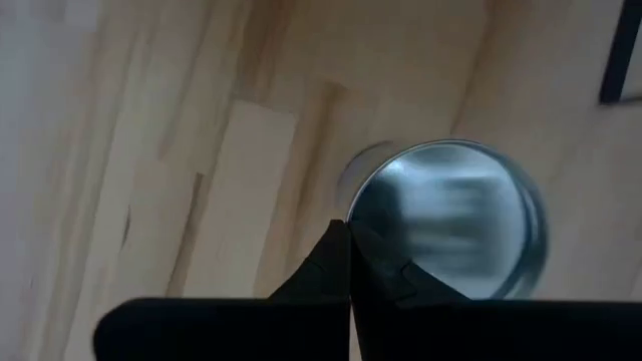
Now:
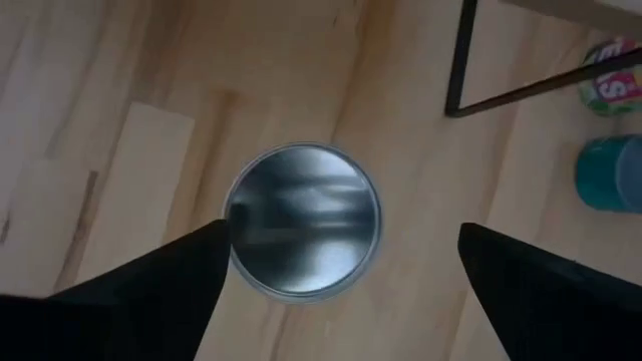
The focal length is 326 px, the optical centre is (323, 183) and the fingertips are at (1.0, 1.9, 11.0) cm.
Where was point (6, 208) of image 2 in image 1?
[127, 206]
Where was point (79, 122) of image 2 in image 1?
[186, 121]
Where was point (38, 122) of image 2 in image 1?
[150, 122]
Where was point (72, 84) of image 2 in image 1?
[179, 81]
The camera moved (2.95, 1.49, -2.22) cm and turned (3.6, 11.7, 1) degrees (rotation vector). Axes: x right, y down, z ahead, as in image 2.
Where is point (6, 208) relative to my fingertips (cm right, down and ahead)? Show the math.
Same point in image 1: (127, 206)
Lens distortion: small
Without the rotation = (127, 206) rotated by (-3.6, -11.7, -1) degrees = (21, 237)
Disparity in y = 237 - 208 = 29 px
Pixels from centre = 237 - 183 = 54 px
Depth = (focal length * move down - pixels from centre * move ahead) / disparity = (326 * 1.49 - 54 * (-2.22)) / 29 = (485.74 - (-119.88)) / 29 = 605.62 / 29 = 20.9 cm
Right of the camera: about -20.6 cm
Down from the camera: about 1.6 cm
From the fingertips = (right, down, depth) - fingertips = (-20.6, 1.6, 20.9) - (1.0, 1.9, 11.0) = (-21.6, -0.3, 9.9) cm
Between the fingers? no
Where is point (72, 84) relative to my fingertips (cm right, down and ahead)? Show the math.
Same point in image 1: (179, 81)
Lens distortion: small, but the shift is too small to rely on once the turn is undone
Depth by eye: about 20.7 cm
Right of the camera: about -16.2 cm
Down from the camera: about -6.4 cm
From the fingertips = (right, down, depth) - fingertips = (-16.2, -6.4, 20.7) - (1.0, 1.9, 11.0) = (-17.2, -8.3, 9.7) cm
Between the fingers? no
